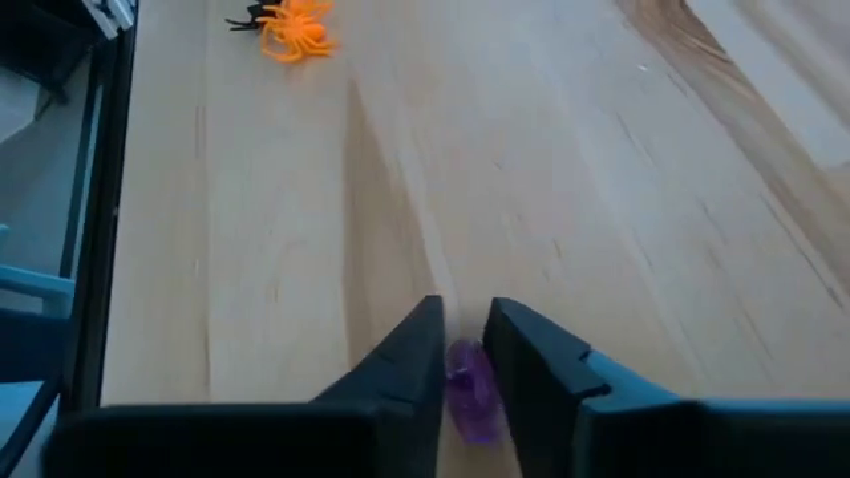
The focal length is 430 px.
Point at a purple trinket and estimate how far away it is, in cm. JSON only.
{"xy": [470, 389], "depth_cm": 9.7}
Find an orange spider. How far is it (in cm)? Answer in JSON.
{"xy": [295, 32], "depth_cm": 16.0}
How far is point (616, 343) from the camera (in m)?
0.09
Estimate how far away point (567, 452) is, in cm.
6.3
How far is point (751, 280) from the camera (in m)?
0.09
